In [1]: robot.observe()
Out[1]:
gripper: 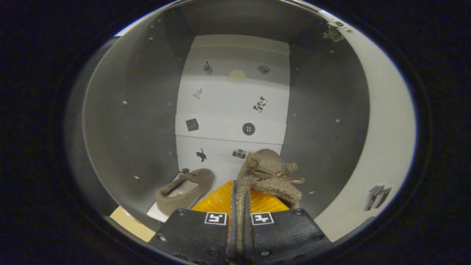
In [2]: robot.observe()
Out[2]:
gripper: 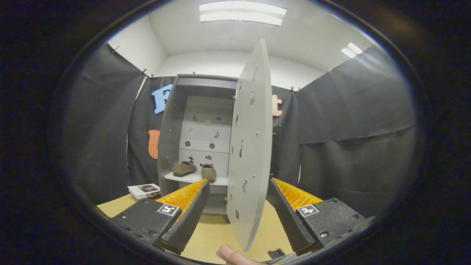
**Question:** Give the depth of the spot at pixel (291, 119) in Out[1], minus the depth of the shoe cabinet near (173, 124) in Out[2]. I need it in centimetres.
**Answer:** -30.8 cm

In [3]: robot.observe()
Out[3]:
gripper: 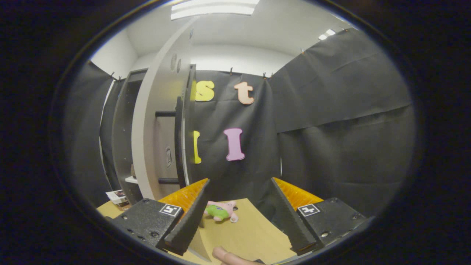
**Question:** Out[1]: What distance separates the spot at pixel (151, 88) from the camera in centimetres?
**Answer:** 19.5 cm

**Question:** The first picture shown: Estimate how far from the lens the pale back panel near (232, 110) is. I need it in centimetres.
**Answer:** 34.3 cm

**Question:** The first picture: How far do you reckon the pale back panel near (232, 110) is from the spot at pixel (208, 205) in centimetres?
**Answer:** 30.1 cm

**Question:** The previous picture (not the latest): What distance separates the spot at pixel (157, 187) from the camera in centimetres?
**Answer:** 68.4 cm

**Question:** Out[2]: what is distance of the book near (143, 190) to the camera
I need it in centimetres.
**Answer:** 53.0 cm

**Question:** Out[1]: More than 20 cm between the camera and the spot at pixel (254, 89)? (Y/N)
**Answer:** Y

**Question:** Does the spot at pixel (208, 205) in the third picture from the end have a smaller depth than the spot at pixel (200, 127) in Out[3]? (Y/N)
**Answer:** Y

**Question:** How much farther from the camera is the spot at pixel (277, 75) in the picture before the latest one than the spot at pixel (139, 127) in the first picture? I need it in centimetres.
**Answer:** 150.4 cm

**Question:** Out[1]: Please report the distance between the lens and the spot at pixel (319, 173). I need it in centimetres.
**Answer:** 17.8 cm

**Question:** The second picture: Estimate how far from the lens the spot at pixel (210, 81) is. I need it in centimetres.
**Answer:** 61.7 cm

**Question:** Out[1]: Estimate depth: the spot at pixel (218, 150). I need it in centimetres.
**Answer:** 36.3 cm

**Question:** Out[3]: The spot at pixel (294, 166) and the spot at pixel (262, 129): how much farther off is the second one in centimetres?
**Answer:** 20.3 cm

